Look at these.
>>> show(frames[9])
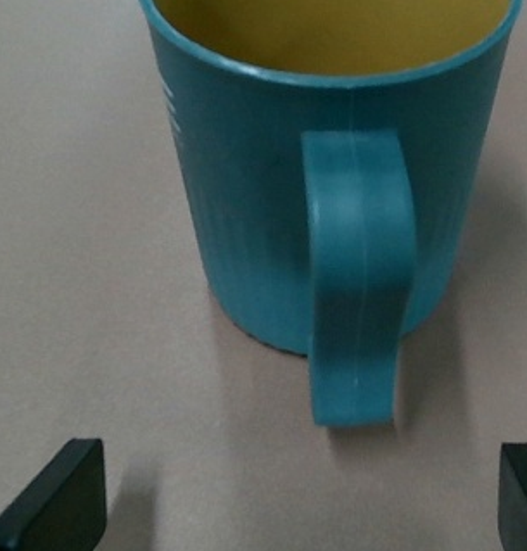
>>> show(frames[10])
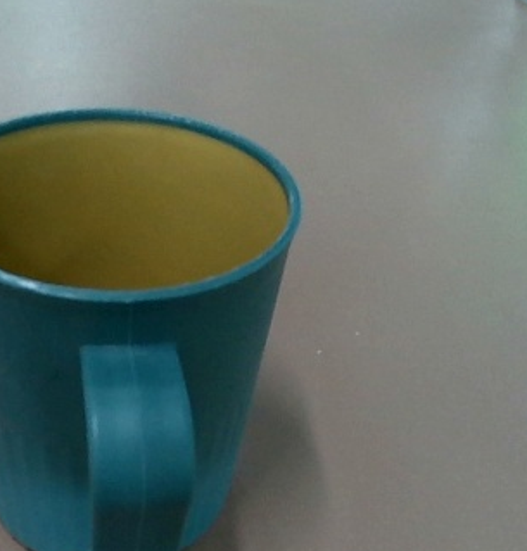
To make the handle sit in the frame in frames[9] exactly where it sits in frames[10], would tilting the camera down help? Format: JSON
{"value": "no"}
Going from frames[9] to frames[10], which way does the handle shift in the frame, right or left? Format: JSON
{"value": "left"}
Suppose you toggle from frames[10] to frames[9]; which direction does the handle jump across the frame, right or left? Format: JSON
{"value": "right"}
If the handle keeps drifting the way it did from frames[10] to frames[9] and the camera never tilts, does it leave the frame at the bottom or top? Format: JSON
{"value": "top"}
